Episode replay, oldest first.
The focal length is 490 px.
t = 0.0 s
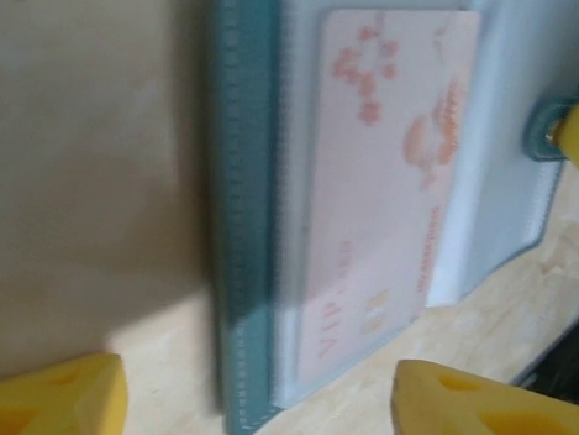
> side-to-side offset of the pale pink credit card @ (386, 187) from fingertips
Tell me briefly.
About 2.9 centimeters right, I think.
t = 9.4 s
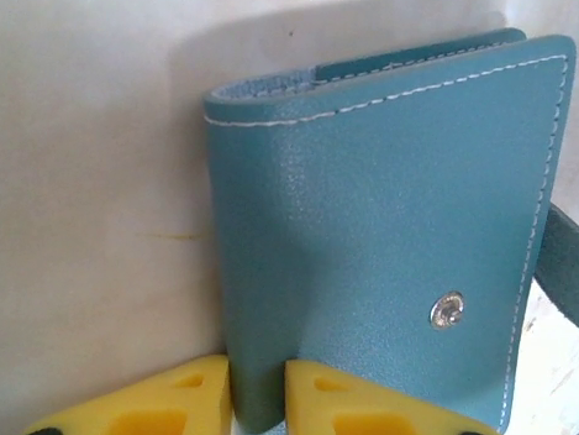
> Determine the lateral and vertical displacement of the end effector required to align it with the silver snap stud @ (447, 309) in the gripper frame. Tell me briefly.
4.0 centimeters right and 0.7 centimeters up should do it.
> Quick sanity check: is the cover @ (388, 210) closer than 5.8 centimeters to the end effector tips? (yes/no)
yes
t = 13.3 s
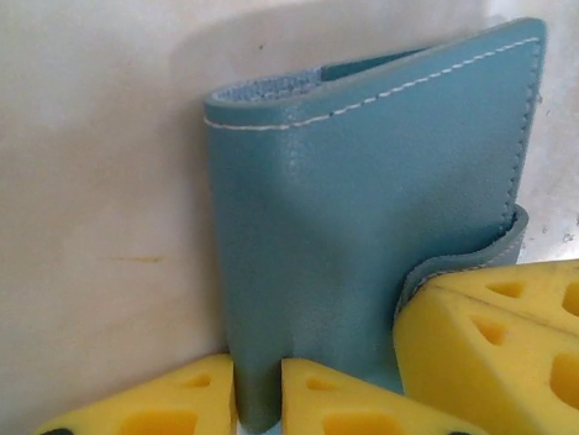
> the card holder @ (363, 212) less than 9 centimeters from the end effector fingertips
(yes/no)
yes
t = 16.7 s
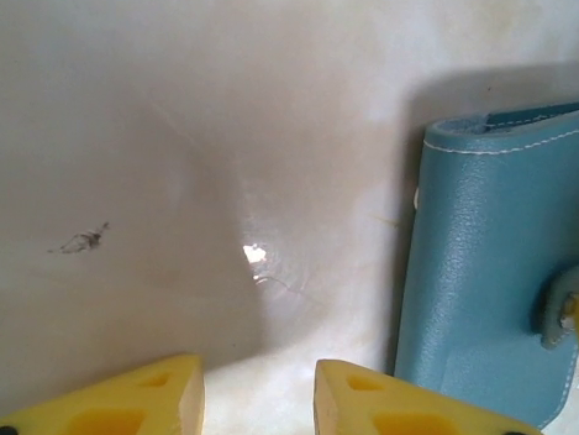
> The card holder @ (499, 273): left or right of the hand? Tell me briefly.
Pretty sure it's right.
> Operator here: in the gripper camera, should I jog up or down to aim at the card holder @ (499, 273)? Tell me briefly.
That's a move up.
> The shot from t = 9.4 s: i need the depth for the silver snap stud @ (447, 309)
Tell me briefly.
About 10.3 centimeters from the camera.
